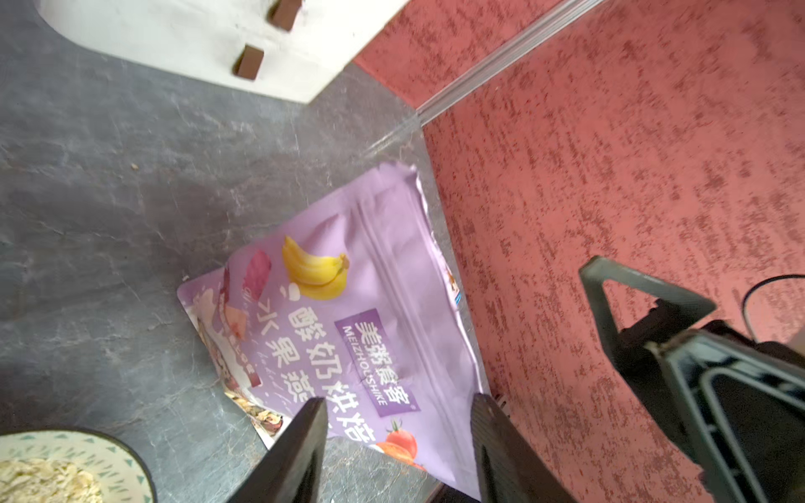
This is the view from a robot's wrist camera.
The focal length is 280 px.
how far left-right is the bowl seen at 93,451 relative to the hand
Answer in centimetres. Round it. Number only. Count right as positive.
-16
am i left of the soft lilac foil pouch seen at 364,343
No
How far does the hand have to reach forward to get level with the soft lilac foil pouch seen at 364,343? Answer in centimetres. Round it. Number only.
4
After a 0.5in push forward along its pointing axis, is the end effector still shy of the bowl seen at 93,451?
Yes
